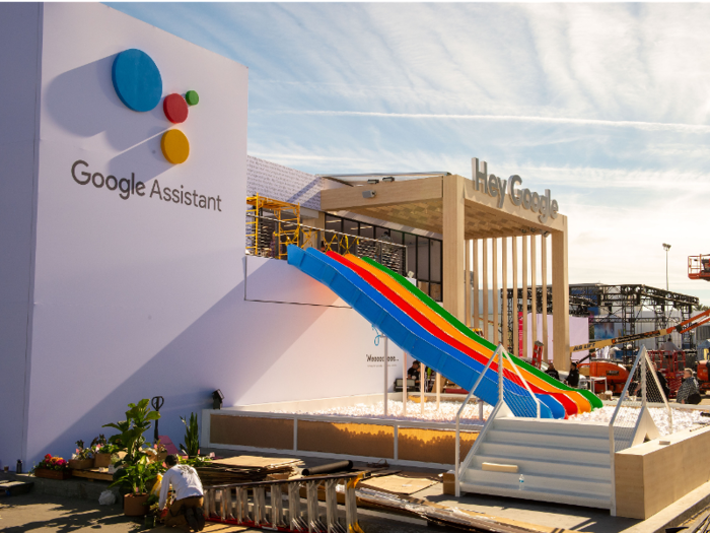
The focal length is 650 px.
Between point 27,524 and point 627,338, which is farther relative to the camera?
point 627,338

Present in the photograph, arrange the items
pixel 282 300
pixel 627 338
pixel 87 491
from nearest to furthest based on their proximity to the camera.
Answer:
pixel 87 491 < pixel 282 300 < pixel 627 338

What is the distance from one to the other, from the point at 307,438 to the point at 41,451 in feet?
15.6

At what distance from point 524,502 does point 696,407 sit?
8.21 meters

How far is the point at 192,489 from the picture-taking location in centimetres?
839

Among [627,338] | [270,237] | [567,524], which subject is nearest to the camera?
[567,524]

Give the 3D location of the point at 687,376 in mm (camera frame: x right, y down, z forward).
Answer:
(9583, 3160, 18812)

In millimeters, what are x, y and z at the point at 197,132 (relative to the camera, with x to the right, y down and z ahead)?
(-3522, -2990, 14562)

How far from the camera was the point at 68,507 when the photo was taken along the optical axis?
9656 millimetres

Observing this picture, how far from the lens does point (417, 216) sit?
25859mm

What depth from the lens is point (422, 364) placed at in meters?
14.2

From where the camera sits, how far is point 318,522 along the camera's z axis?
26.7ft

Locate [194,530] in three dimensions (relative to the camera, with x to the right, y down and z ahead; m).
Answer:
(-2.05, 3.37, 8.33)

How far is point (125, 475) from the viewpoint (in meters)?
9.41

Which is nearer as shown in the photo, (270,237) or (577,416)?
(577,416)

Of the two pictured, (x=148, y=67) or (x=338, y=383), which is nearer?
(x=148, y=67)

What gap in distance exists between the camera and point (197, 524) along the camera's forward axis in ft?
27.1

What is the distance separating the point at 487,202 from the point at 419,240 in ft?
30.4

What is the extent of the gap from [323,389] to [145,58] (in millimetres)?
9111

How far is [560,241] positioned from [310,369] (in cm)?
1581

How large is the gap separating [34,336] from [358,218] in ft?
55.3

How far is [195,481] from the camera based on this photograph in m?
8.55

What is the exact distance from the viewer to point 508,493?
372 inches
